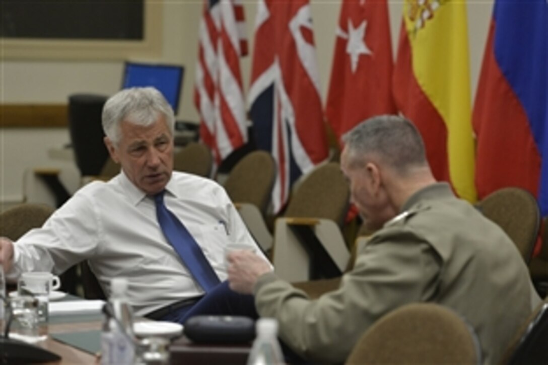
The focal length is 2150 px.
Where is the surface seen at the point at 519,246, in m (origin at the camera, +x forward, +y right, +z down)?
(8.69, 0.99, 0.26)

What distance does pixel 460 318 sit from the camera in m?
4.05

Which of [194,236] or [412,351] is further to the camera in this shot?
[194,236]

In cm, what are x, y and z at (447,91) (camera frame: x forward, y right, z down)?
(1075, 86, -45)

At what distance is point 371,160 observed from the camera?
16.3 feet

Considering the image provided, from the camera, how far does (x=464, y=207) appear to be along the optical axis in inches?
195

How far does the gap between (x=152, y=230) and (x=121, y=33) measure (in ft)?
35.3

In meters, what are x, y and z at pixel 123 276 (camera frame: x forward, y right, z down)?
(6.70, -0.47, 0.29)

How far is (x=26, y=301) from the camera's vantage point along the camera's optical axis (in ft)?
17.3

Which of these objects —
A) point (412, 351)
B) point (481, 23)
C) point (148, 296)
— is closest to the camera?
point (412, 351)

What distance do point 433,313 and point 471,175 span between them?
6.41m

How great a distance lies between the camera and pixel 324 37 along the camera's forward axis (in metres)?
14.6

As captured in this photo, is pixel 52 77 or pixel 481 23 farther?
pixel 52 77

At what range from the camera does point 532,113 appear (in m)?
9.77

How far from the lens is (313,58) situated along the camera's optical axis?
506 inches

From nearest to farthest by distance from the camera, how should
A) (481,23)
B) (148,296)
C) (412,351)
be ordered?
(412,351)
(148,296)
(481,23)

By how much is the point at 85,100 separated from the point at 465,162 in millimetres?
4645

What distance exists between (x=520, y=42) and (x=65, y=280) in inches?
117

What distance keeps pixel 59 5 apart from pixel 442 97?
22.5 ft

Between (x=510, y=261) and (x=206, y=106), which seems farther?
(x=206, y=106)

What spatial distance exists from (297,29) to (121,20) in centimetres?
482

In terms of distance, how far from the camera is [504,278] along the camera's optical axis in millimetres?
4717

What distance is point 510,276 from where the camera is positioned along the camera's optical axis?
4746 mm
